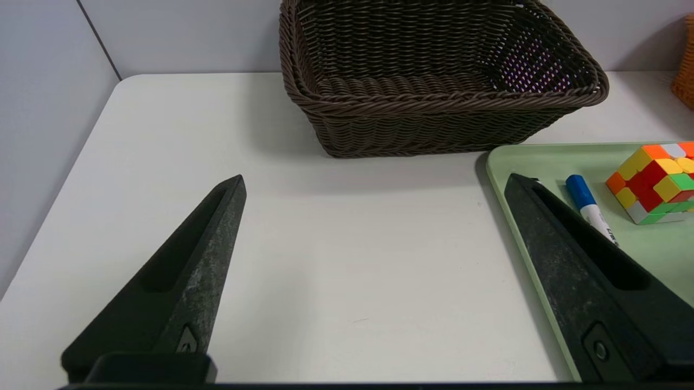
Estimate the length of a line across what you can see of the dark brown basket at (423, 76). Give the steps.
Real size ≈ 29.4 cm
Edge pixels: (283, 78), (606, 78)
Size in pixels = 606 - 283 = 323 px
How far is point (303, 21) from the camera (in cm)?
38.7
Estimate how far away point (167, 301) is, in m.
0.07
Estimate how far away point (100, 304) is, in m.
0.27
